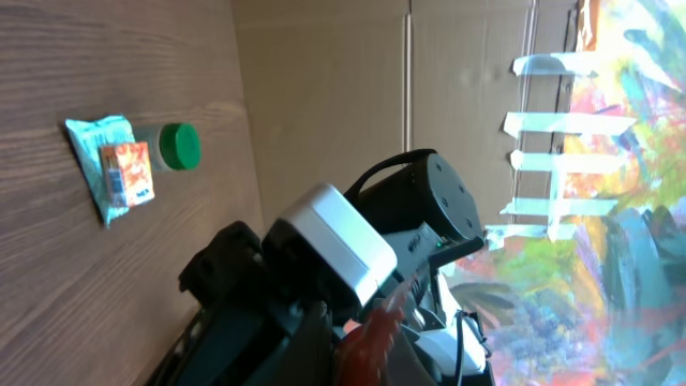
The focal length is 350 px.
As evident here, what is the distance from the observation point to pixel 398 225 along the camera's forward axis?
7.89 inches

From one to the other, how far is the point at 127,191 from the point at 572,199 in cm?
109.6

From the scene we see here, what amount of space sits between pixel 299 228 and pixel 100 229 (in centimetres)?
41.7

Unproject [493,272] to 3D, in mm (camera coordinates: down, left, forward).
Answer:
(248, -468, 1086)

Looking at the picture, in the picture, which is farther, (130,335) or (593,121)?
(593,121)

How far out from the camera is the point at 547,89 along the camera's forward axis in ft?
2.987

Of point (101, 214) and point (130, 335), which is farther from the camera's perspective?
point (130, 335)

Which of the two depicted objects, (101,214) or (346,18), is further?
(346,18)

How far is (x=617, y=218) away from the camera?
101.5cm

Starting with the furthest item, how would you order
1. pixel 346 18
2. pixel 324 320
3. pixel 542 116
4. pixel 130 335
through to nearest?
1. pixel 542 116
2. pixel 346 18
3. pixel 130 335
4. pixel 324 320

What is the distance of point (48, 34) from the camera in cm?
37.1

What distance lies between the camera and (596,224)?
102.4 cm

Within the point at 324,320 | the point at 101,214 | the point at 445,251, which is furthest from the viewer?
the point at 101,214

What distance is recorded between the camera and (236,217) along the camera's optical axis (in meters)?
0.848

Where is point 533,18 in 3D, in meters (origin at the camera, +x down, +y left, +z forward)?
(-0.436, -0.472, 0.860)

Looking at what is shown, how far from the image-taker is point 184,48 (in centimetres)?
64.7

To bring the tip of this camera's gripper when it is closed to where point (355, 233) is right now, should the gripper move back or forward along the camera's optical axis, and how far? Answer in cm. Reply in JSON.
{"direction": "forward", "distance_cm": 2.8}

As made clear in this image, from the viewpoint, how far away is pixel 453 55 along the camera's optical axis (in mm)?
890

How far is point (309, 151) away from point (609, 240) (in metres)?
0.934

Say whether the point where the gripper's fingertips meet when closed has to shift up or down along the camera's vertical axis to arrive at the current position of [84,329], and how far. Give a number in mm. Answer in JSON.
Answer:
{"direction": "down", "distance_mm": 122}

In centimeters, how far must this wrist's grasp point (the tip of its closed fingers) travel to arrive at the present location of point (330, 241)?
3.1

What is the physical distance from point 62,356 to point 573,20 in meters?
1.170

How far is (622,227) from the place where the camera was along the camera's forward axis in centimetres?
102.2

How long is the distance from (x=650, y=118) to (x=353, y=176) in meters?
0.814

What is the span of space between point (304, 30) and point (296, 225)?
0.876m

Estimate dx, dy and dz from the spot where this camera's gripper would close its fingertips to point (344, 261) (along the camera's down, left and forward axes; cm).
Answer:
(-1.1, -0.1, 2.4)

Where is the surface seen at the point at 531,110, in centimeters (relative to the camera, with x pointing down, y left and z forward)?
(-22.2, -50.2, 92.9)
